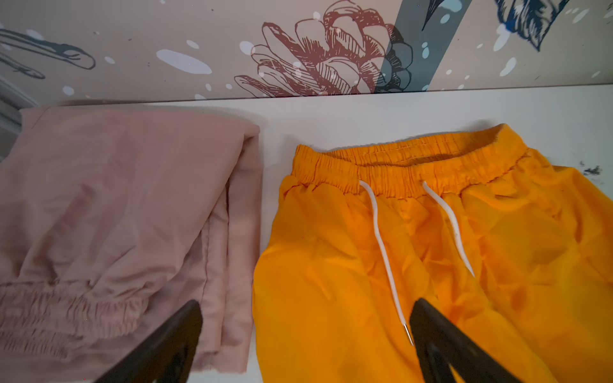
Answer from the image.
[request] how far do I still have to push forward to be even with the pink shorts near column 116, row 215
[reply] The axial distance from the jaws to the pink shorts near column 116, row 215 is 13.6 centimeters.
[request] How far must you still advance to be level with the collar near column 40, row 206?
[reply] I can't tell, because I don't see any collar.
